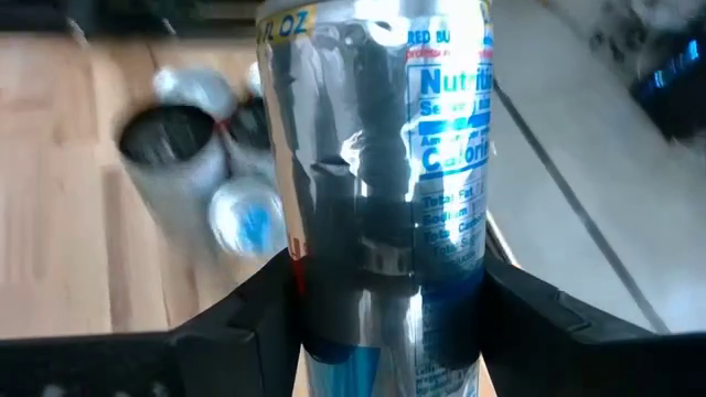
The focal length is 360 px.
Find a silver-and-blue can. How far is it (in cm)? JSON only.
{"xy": [381, 165], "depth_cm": 6.9}
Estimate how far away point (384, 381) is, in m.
0.081
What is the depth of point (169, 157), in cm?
20.3
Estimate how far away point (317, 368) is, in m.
0.086
